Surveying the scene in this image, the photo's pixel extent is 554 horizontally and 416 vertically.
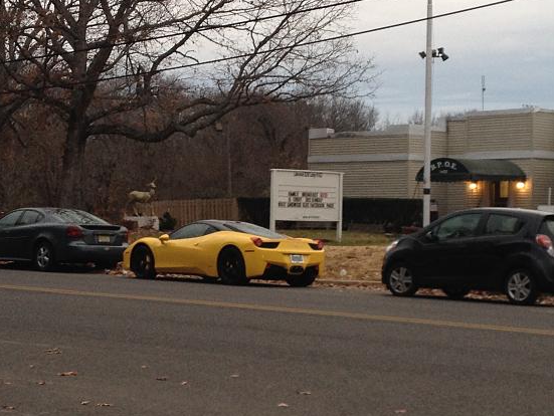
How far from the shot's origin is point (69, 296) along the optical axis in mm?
16042

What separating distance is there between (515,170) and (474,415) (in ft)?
120

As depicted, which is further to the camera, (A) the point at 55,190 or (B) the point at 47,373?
(A) the point at 55,190

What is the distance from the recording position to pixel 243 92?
3516cm

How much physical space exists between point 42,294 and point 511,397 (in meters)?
10.0

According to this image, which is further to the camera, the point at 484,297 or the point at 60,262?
the point at 60,262

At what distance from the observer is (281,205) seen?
29817 millimetres

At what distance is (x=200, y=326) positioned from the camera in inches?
495

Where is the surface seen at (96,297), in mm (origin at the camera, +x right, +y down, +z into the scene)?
(-2852, 1418, 15819)

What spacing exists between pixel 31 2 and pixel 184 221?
1574cm

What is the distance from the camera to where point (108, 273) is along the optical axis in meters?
22.9

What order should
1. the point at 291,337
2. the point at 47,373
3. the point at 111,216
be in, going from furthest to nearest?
the point at 111,216 > the point at 291,337 > the point at 47,373

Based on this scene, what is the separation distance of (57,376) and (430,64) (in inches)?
1017

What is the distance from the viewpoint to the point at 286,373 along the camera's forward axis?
9.35m

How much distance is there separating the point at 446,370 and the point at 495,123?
3656 centimetres

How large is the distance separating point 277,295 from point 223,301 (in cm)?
153

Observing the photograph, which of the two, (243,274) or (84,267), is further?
(84,267)

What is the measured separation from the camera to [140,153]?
66.7m

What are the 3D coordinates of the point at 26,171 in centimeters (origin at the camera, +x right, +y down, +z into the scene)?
(-1549, -227, 6215)

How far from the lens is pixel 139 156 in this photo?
6767 cm

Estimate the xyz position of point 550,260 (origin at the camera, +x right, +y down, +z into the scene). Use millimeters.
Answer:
(4197, 810, 15457)

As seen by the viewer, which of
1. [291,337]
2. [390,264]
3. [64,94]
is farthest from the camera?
[64,94]

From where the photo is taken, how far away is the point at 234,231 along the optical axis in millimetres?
19366
